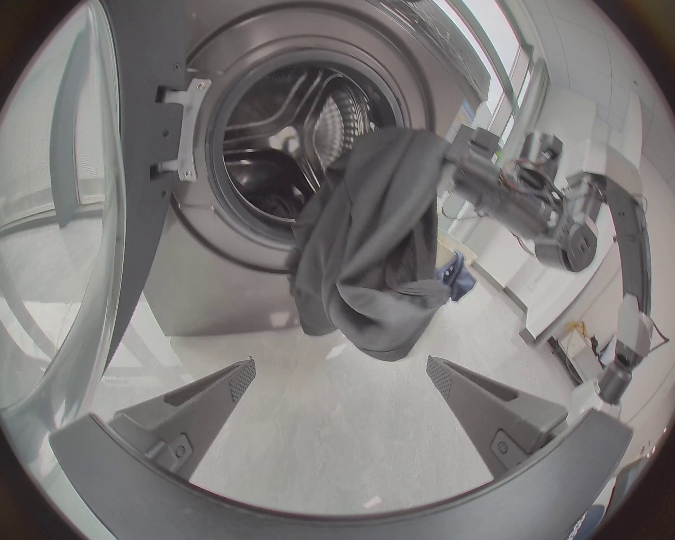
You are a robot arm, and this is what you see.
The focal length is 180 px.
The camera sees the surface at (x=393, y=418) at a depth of 41.0 cm.
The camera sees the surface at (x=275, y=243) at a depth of 31.2 cm.
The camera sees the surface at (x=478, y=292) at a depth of 150.3 cm.
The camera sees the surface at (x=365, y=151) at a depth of 18.2 cm.
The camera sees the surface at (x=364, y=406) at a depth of 41.9 cm.
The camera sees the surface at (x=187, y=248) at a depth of 23.9 cm.
